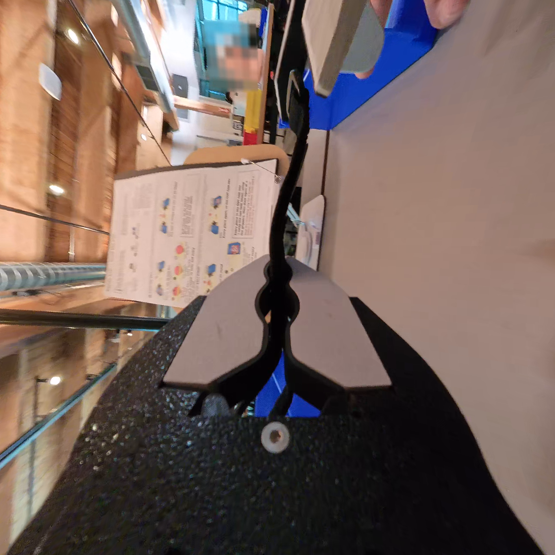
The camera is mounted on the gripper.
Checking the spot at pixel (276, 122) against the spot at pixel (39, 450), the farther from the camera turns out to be the spot at pixel (39, 450).
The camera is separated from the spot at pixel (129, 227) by 54cm.
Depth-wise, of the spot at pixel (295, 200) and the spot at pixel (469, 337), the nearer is the spot at pixel (469, 337).
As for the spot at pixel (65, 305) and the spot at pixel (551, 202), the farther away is the spot at pixel (65, 305).
